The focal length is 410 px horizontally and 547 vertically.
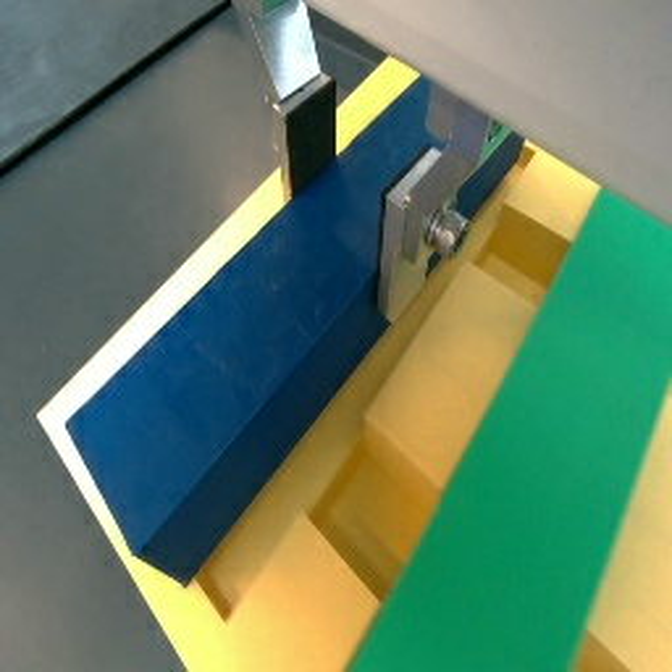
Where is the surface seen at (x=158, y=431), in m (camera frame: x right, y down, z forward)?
(-0.049, 0.021, 0.117)

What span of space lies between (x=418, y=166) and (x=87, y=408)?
112mm

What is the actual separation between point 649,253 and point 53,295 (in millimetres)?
306

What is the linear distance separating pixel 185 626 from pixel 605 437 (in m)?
0.126

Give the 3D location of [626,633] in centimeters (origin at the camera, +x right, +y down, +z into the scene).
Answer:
(8.2, 6.2, 11.2)

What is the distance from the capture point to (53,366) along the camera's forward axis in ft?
0.768

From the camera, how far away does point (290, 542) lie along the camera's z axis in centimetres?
13.1

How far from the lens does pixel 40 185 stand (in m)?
0.306

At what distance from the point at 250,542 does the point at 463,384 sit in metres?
0.085

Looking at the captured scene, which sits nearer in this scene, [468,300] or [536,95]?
[536,95]

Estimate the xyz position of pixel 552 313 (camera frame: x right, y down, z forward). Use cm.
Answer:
(6.9, -0.5, 12.6)

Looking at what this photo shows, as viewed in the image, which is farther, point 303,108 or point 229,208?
point 229,208

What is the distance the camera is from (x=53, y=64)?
0.328 m

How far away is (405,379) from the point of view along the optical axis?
151 mm

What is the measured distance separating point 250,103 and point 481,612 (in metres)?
0.315

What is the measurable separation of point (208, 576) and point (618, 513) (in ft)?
0.389

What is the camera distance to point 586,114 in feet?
0.190

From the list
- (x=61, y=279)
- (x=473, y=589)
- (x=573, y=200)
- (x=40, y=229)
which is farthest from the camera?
(x=40, y=229)

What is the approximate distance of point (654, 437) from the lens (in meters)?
0.134

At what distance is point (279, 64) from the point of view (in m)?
0.135

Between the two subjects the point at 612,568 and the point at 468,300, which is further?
the point at 468,300

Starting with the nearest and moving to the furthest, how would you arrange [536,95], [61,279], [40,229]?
[536,95]
[61,279]
[40,229]

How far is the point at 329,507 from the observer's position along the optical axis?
0.155 metres
